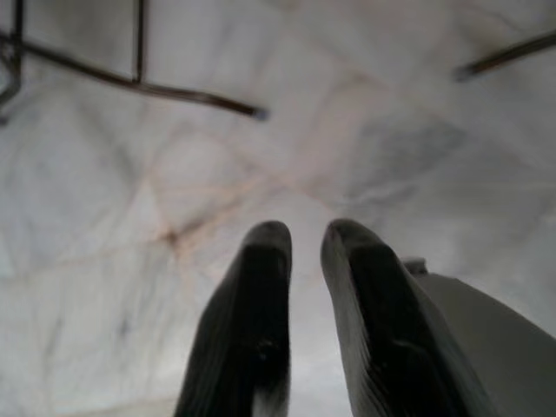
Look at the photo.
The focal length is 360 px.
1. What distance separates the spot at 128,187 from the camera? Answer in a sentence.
It's about 30.3 in away.
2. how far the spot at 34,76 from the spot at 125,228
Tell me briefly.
Around 17.7 in.
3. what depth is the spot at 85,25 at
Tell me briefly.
32.5 in from the camera.
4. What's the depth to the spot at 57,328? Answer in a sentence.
I'd estimate 30.8 in.
